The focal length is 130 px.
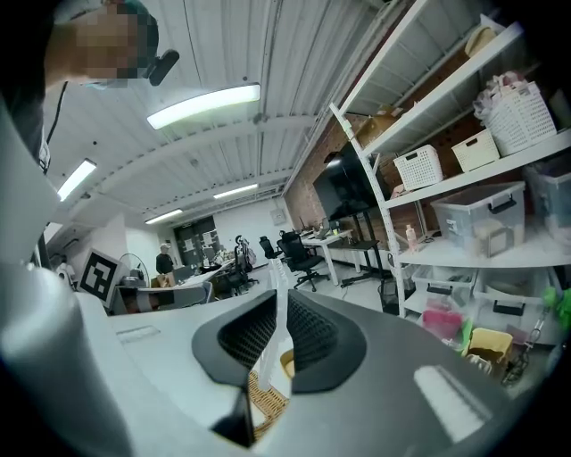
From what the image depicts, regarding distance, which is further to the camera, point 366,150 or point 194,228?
point 194,228

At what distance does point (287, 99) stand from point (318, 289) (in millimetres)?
2869

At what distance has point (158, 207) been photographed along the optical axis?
308.1cm

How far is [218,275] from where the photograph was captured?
2.223 metres

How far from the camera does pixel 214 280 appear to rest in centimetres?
226.1

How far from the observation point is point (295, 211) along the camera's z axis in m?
4.439

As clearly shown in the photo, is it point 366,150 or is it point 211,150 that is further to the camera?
point 211,150

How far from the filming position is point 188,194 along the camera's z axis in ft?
10.421

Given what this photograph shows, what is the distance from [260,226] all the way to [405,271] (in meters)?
4.210

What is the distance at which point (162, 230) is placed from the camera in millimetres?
3797

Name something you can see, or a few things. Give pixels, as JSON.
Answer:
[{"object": "woven basket", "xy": [266, 399]}]

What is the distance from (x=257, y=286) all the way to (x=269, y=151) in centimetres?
303.7

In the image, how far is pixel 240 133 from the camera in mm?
1732

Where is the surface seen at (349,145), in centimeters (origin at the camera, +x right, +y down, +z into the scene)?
(61.9, -76.1, 110.2)

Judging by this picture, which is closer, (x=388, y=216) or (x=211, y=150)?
(x=388, y=216)

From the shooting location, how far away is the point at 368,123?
0.703 m

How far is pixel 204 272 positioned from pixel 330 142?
325.0 cm

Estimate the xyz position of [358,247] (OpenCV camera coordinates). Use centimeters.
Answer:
(84.8, 25.4, 142.5)
